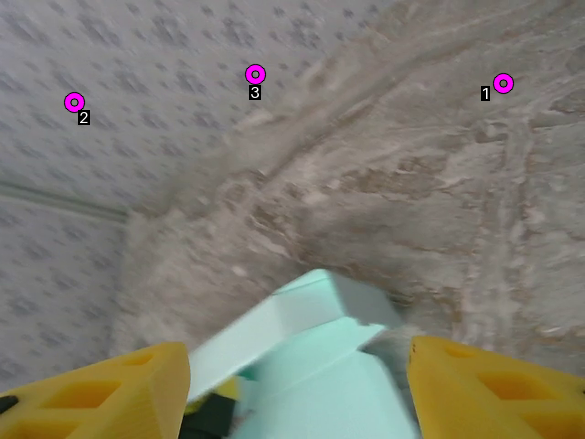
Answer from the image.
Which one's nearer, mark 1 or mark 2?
mark 1
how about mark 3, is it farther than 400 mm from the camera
yes
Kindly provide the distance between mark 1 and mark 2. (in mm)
583 mm
